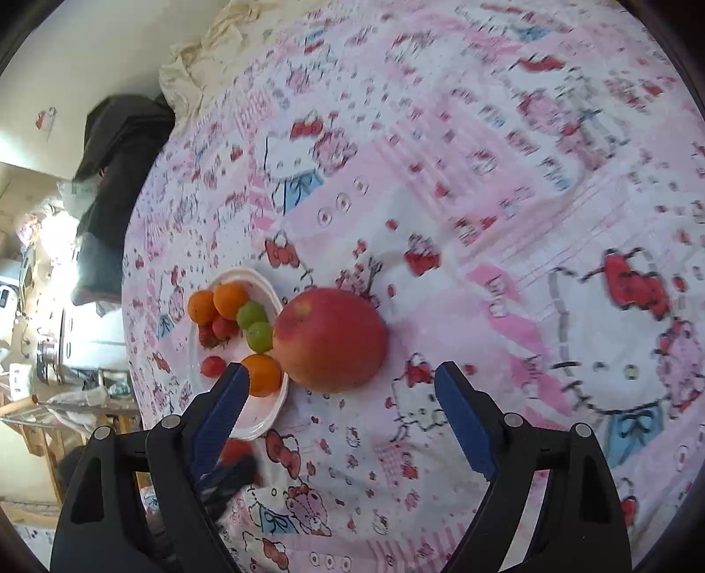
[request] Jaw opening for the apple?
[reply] Something like 81mm.
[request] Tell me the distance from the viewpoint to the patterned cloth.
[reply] Looks like 158mm.
